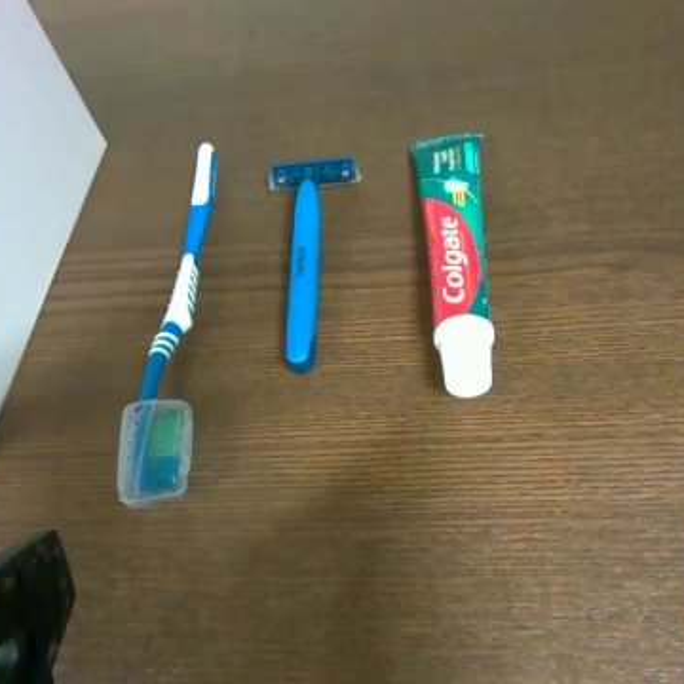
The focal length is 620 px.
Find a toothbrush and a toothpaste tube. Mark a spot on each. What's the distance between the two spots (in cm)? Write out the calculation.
Toothbrush: pixel (177, 316), depth ≈ 25.0 cm
Toothpaste tube: pixel (443, 158), depth ≈ 28.3 cm
Offset in the image plane ≈ 13.4 cm
Depth offset = 28.3 - 25.0 = 3.3 cm
Straight-line distance = √(offset in the image plane² + depth offset²) = √(13.4² + 3.3²) = 13.8 cm
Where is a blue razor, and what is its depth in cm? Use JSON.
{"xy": [301, 177], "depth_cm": 29.9}
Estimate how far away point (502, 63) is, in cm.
34.1
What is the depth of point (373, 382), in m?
0.234
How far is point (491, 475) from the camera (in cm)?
20.7
